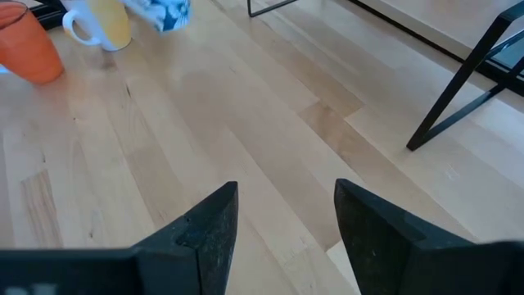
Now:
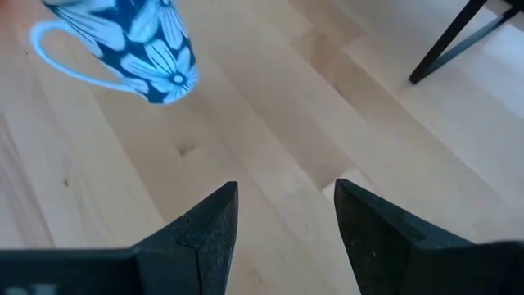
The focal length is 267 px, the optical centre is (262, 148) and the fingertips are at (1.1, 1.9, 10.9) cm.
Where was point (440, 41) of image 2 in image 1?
[432, 112]
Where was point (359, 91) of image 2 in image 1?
[359, 156]
